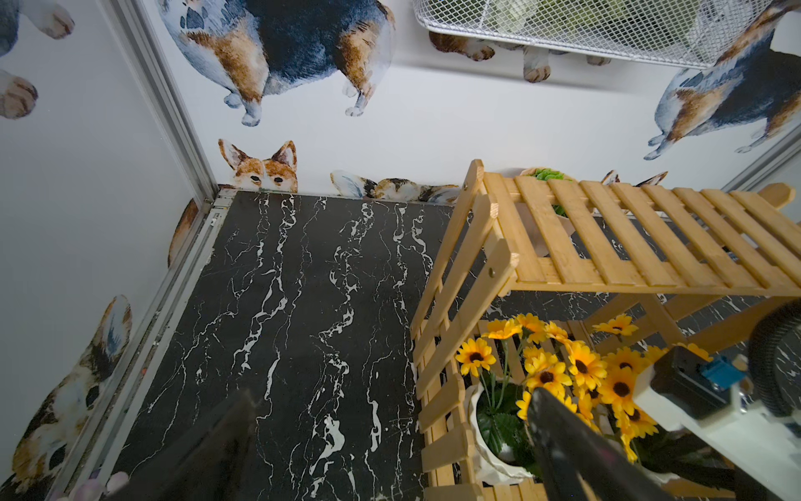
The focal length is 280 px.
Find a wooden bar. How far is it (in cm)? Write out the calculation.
Position in the image: (649, 265)
Opposite edges: (587, 181), (664, 285)
Apparent size = sqrt((664 - 587)**2 + (285 - 181)**2) = 129 px
Physical size ~ 9.3 cm
Distance = focal length * physical size / apparent size = 280 * 9.3 / 129 = 20.2 cm
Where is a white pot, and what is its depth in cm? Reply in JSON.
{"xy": [493, 472], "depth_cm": 26.7}
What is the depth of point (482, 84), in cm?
47.2
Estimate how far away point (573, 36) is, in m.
0.326
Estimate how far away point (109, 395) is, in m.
0.359
